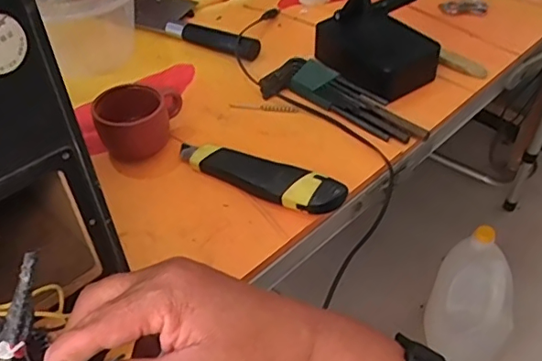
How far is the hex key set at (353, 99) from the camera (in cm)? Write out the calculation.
Edges: (264, 75), (429, 133)
Physical size across the line of sight ≈ 17.4 cm
Apparent size = √((429 - 264)² + (133 - 75)²) = 175 px
Focal length ≈ 540 px
Depth = focal length · physical size / apparent size = 540 · 17.4 / 175 = 53.7 cm
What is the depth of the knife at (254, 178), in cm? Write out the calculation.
Edges: (179, 154), (345, 201)
Physical size across the line of sight ≈ 15.1 cm
Apparent size = √((345 - 179)² + (201 - 154)²) = 173 px
Depth = focal length · physical size / apparent size = 540 · 15.1 / 173 = 47.1 cm
